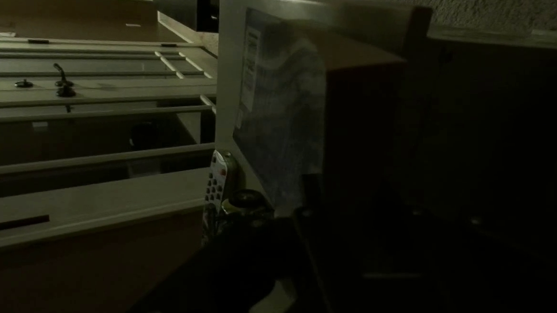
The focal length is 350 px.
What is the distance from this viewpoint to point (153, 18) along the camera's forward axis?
3.09m

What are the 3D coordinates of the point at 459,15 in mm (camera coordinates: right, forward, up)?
(450, 870, 353)

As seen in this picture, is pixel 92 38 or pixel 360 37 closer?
pixel 360 37

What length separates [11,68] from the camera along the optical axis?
1.55 m

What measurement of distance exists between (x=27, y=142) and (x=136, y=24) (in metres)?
2.27

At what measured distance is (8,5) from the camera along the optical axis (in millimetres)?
2544

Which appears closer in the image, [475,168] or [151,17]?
[475,168]

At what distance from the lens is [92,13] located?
2.84 meters

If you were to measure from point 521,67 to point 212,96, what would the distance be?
1.43 m

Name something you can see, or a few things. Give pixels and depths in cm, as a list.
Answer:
- remote control (216, 183): 39.9 cm

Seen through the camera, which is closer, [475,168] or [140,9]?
[475,168]

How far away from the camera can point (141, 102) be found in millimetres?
1411

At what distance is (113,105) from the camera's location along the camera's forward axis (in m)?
1.35

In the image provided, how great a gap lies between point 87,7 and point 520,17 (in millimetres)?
3026

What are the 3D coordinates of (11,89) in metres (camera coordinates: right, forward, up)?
(-0.986, 1.309, 0.248)

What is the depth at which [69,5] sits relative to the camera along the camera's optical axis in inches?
107.54

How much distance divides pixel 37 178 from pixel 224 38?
0.80m

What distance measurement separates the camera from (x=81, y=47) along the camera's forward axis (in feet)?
6.59
